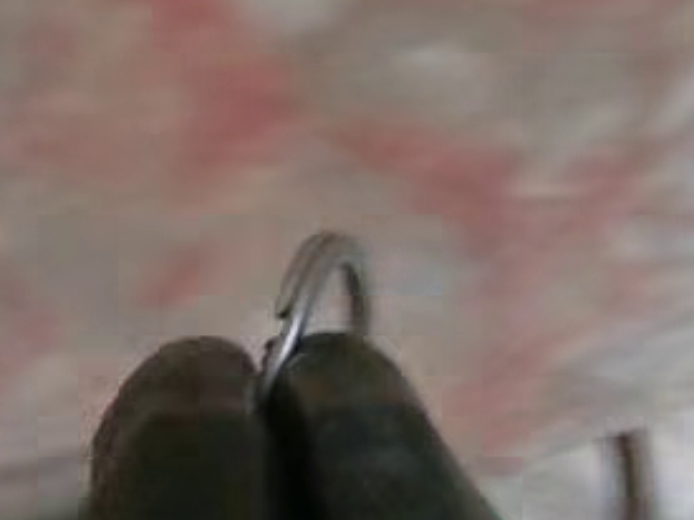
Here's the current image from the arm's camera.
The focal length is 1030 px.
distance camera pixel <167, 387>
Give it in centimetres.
7.8 centimeters.
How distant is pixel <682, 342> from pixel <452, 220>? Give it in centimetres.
21.7 centimeters.
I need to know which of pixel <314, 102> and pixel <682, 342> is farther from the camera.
Pixel <682, 342>.
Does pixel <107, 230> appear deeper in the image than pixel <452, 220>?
No.
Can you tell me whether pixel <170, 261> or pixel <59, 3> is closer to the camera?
Pixel <59, 3>.
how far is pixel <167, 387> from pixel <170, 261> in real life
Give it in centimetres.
15.9 centimeters.
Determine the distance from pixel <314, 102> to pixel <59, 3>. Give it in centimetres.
6.4 centimeters.
